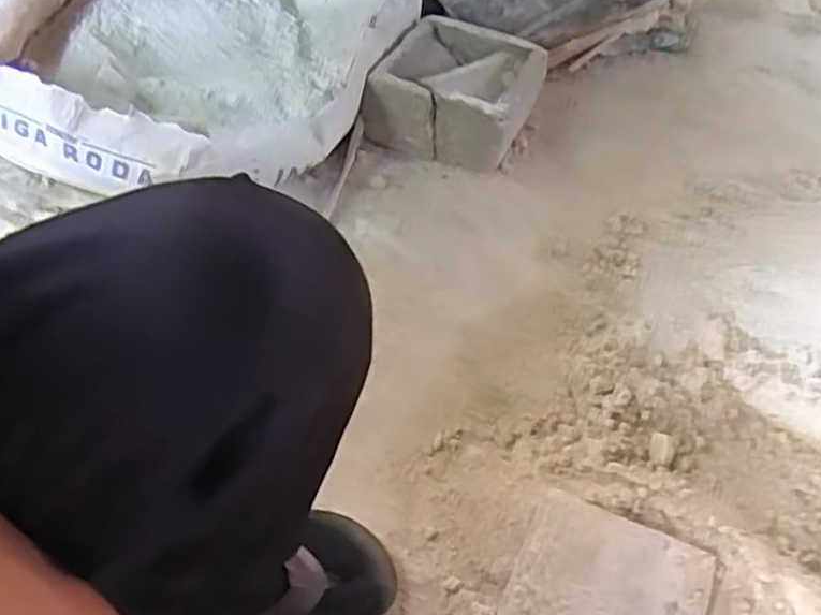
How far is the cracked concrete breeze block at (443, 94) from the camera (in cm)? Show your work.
Endpoints: (371, 73), (524, 124)
Real size ≈ 22.8 cm
Apparent size = √((524 − 371)² + (124 − 73)²) = 161 px
Focal length ≈ 750 px
Distance = focal length × real size / apparent size = 750 × 22.8 / 161 = 106.2 cm
